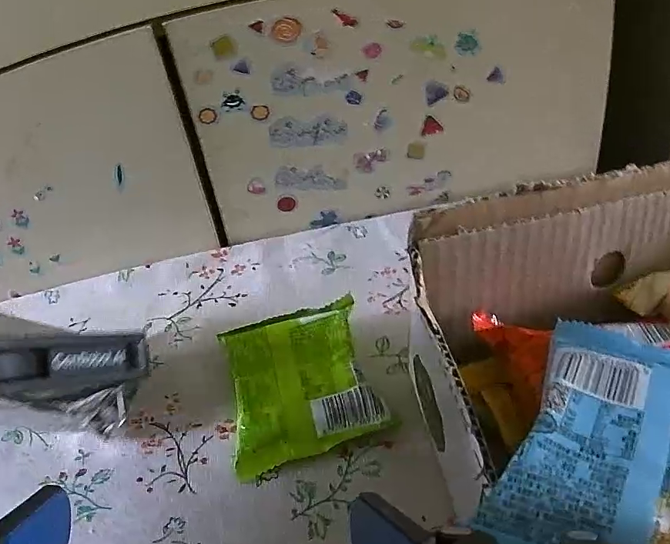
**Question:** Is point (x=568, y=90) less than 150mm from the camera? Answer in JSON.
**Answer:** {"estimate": false}

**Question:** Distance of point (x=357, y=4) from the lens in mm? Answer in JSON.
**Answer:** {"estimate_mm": 270}

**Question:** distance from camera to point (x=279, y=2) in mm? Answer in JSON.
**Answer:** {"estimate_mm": 261}

